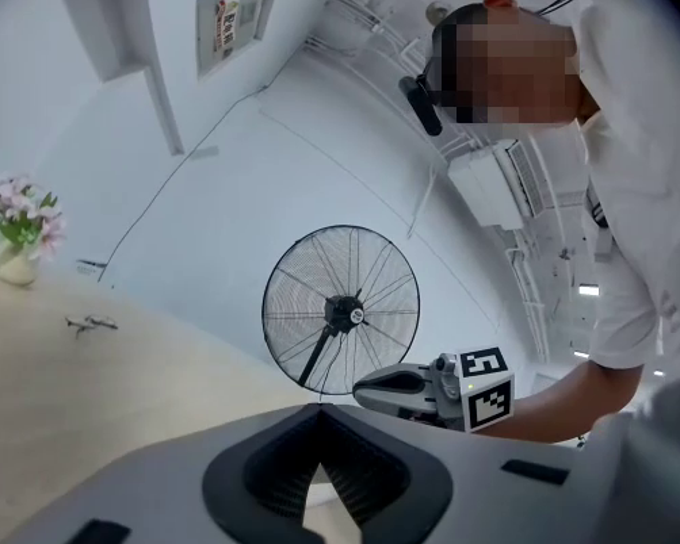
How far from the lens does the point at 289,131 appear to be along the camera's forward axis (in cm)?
144.8

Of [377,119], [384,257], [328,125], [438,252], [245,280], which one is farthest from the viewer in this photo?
[438,252]

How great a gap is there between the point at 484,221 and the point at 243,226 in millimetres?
2671

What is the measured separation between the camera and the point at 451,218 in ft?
7.66

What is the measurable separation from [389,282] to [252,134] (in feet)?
4.65

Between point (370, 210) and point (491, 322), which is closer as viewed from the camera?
point (370, 210)

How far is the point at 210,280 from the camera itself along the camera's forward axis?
1156 millimetres

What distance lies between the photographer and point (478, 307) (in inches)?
105.08

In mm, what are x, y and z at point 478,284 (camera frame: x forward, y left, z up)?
(2650, -1969, -135)

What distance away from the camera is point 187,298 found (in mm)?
1075

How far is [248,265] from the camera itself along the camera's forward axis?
4.214ft

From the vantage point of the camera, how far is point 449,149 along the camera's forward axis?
2.04 metres

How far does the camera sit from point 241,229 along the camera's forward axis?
1.27m

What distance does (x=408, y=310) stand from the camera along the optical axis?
3.357 feet

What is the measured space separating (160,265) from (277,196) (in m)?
0.91

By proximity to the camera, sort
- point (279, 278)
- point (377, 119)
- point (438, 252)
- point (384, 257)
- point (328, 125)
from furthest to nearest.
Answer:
point (438, 252)
point (377, 119)
point (328, 125)
point (384, 257)
point (279, 278)

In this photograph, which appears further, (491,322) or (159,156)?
(491,322)

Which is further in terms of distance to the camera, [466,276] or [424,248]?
[466,276]

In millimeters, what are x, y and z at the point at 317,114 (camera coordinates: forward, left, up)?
(1565, 160, 1369)

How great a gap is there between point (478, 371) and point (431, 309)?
84.26 inches

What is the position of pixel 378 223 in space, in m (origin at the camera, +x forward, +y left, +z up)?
(1.818, -0.344, 0.430)

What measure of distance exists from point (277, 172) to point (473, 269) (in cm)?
262.3

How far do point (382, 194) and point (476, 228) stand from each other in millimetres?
1660
